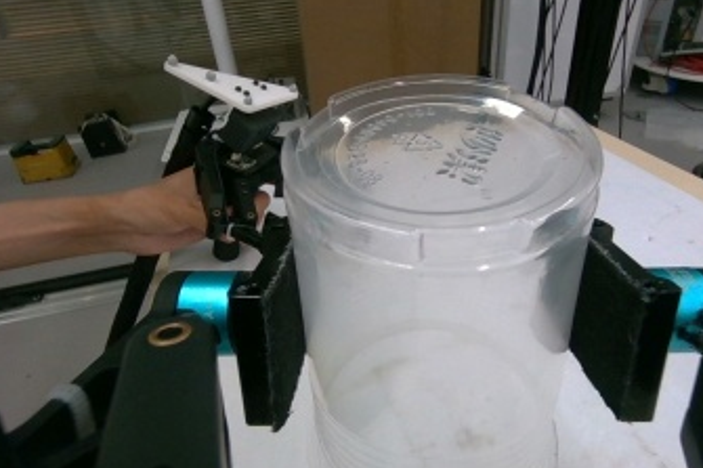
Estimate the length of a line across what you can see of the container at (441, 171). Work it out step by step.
True size ≈ 4.9 cm
Opposite edges: (299, 275), (578, 275)
Apparent size = 578 − 299 = 279 px
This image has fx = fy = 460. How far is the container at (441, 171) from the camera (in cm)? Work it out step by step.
Depth = focal length × true size / apparent size = 460 × 4.9 / 279 = 8.1 cm
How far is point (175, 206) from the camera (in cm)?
36.5
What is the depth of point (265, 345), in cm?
7.4
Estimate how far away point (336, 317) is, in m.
0.079
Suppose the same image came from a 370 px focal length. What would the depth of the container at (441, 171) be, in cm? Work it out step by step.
Depth = focal length × true size / apparent size = 370 × 4.9 / 279 = 6.5 cm
